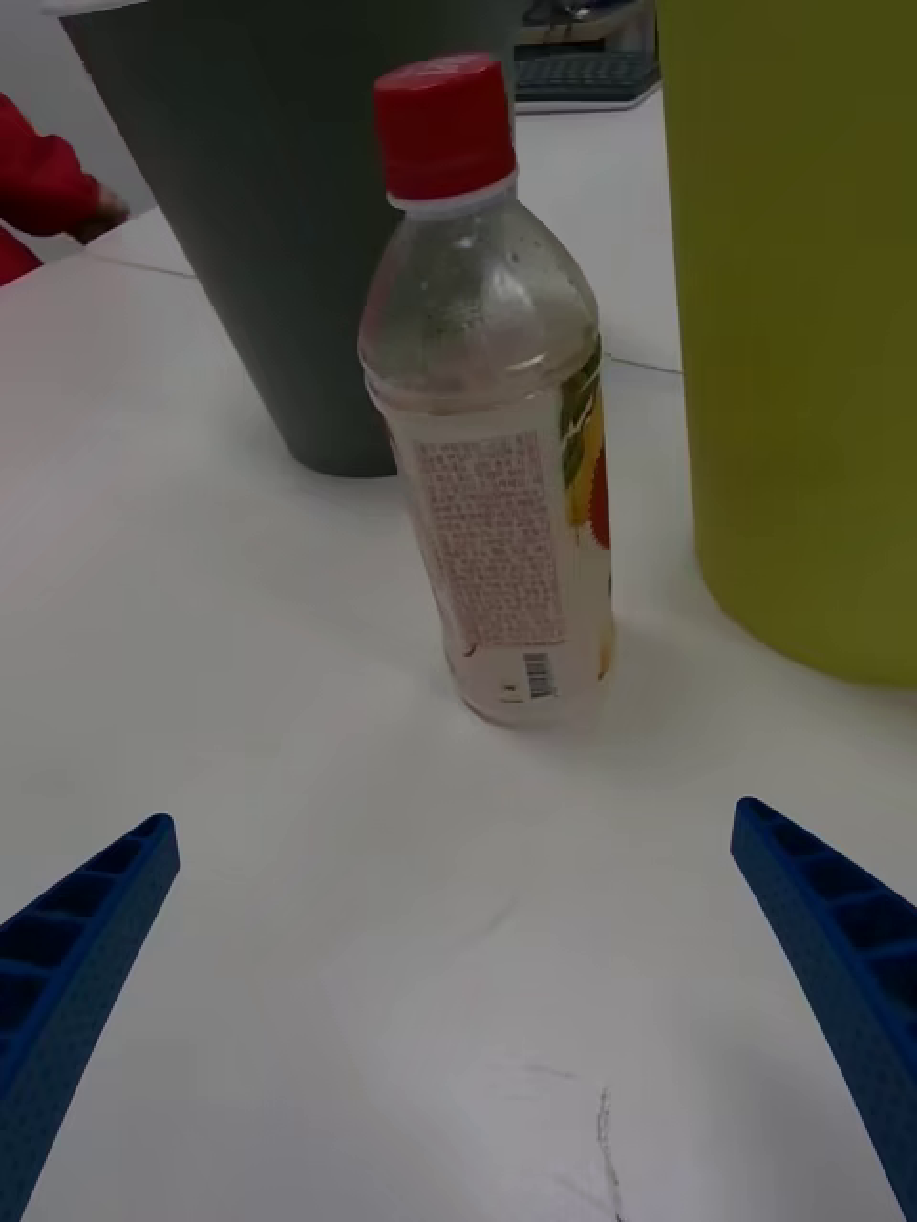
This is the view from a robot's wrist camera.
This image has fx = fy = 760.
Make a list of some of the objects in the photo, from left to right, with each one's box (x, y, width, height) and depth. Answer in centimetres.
1. dark gray bin: [53, 0, 469, 477], 28.7 cm
2. plastic bottle: [359, 55, 254, 671], 19.0 cm
3. black keyboard: [516, 52, 145, 57], 82.9 cm
4. yellow-green bin: [661, 0, 256, 685], 16.7 cm

